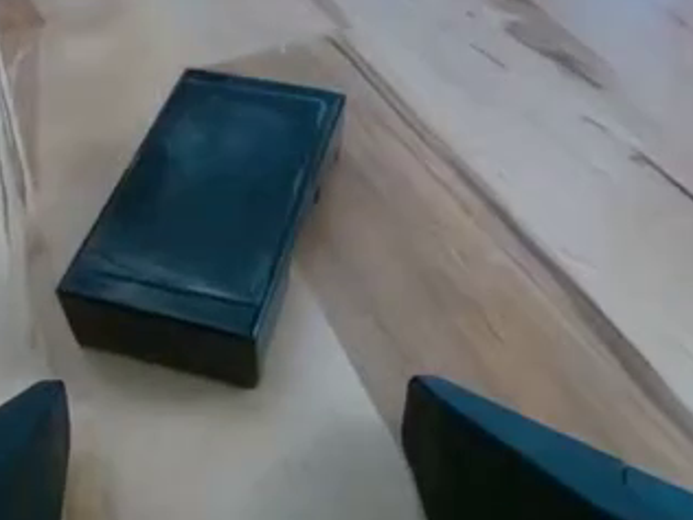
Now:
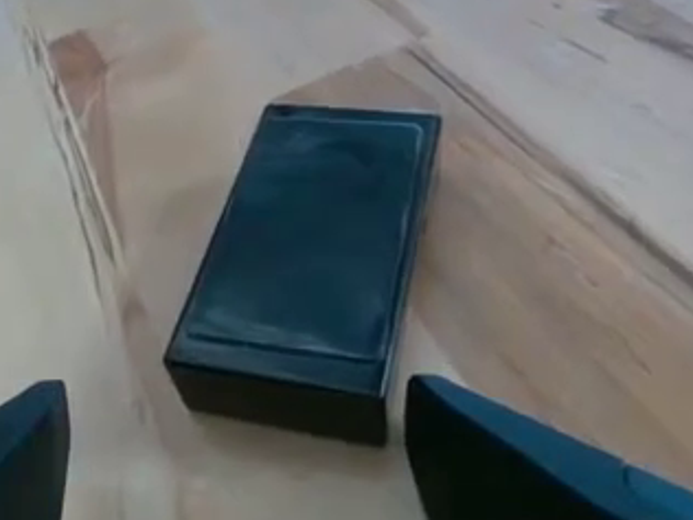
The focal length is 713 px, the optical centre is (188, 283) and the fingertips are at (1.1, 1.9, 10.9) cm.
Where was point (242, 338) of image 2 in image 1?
[133, 276]
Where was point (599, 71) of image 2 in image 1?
[497, 75]
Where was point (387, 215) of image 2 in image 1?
[283, 178]
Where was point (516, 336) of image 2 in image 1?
[389, 300]
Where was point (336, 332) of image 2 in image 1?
[222, 277]
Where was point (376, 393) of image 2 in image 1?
[249, 334]
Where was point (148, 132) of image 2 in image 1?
[73, 88]
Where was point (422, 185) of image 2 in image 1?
[318, 154]
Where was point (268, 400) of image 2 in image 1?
[152, 335]
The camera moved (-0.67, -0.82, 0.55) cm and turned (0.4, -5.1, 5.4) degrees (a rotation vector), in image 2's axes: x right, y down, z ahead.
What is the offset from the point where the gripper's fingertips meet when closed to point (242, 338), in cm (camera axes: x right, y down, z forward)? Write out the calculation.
In image 1: (133, 276)
Lens distortion: small
With the camera's turn undone = (133, 276) rotated by (-0.4, 5.1, -5.4) degrees = (196, 283)
Shift in y = 283 − 338 = -55 px
Pixels from centre = 283 − 283 = 0 px
Depth = (focal length × move down − pixels from centre × move ahead) / shift = (713 × (-0.82) − 0 × 0.55) / (-55) = (-584.66 − 0) / (-55) = -584.66 / (-55) = 10.6 cm
Right of the camera = (x − centre x) × depth / focal length = (242 − 188) × 10.6 / 713 = 0.8 cm
Down from the camera = (y − centre y) × depth / focal length = (338 − 283) × 10.6 / 713 = 0.8 cm
Offset = (right, down, depth) − fingertips = (0.8, 0.8, 10.6) − (1.1, 1.9, 10.9) = (-0.3, -1.1, -0.3) cm
Between the fingers? maybe
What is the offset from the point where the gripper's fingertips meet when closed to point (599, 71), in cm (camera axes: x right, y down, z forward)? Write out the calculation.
In image 1: (497, 75)
Lens distortion: small
With the camera's turn undone = (497, 75) rotated by (-0.4, 5.1, -5.4) degrees = (553, 39)
Shift in x = 553 − 599 = -46 px
Pixels from centre = 553 − 188 = 365 px
Depth = (focal length × move right − pixels from centre × move ahead) / shift = (713 × (-0.67) − 365 × 0.55) / (-46) = (-477.71 − 200.75) / (-46) = -678.46 / (-46) = 14.7 cm
Right of the camera = (x − centre x) × depth / focal length = (599 − 188) × 14.7 / 713 = 8.5 cm
Down from the camera = (y − centre y) × depth / focal length = (71 − 283) × 14.7 / 713 = -4.4 cm
Offset = (right, down, depth) − fingertips = (8.5, -4.4, 14.7) − (1.1, 1.9, 10.9) = (7.4, -6.3, 3.8) cm
Between the fingers? no
